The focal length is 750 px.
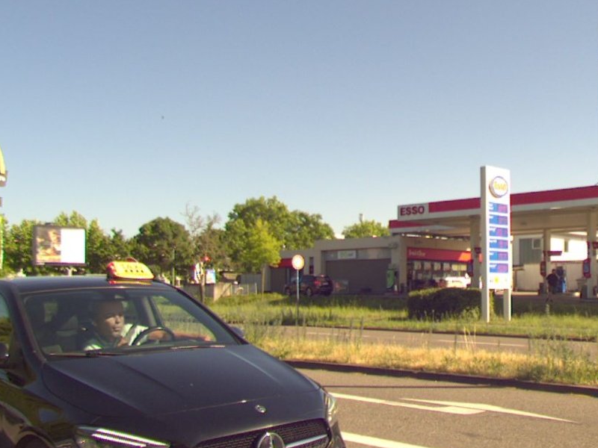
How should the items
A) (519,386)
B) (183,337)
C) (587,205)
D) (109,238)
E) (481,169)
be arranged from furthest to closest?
(109,238) > (587,205) > (481,169) > (519,386) > (183,337)

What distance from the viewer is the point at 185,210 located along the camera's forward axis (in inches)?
1872

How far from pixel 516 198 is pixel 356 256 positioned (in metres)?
20.6

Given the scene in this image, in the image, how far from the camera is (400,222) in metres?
45.5

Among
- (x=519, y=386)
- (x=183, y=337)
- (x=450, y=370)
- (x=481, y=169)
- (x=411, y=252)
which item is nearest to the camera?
(x=183, y=337)

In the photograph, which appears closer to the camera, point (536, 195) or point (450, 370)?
point (450, 370)

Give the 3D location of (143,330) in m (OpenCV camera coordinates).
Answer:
(-1.23, 0.84, 6.18)

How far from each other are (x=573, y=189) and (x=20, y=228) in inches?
2433

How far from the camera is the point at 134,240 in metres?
75.1

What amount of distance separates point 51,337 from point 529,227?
4628 centimetres

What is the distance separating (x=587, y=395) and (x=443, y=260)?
4971 cm

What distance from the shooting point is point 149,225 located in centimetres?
7601

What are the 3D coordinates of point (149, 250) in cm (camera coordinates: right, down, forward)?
(-1456, 263, 7709)

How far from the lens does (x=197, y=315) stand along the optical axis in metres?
5.83

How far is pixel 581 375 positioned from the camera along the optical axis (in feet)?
30.7

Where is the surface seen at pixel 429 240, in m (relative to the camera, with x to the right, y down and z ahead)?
(10.02, 1.18, 56.23)

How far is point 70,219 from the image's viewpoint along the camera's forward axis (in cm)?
7459

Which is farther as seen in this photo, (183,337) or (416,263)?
(416,263)

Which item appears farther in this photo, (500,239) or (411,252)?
(411,252)

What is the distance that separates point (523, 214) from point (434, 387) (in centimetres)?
3310

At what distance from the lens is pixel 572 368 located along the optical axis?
9.52 metres

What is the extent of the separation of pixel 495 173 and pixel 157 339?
26.6 m

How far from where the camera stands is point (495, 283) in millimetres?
30495
